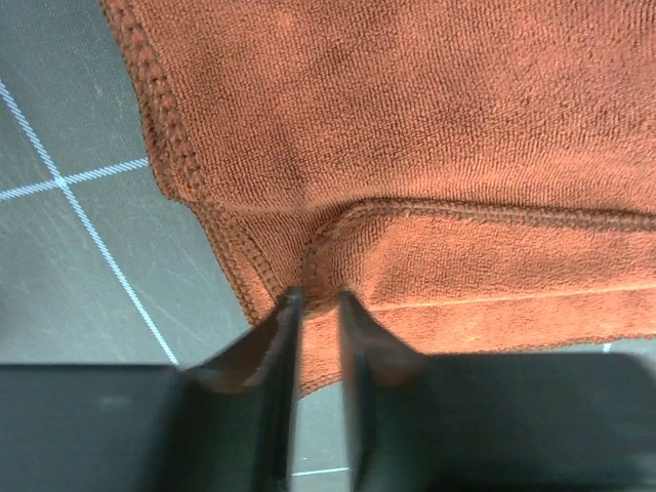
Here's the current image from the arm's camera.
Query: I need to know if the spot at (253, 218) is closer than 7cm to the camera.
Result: Nope.
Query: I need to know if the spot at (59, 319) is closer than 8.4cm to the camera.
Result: Nope.
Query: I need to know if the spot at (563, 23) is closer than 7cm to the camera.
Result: Nope.
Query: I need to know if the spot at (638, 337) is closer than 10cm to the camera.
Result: Nope.
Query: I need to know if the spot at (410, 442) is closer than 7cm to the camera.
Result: Yep.
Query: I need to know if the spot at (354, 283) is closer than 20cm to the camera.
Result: Yep.
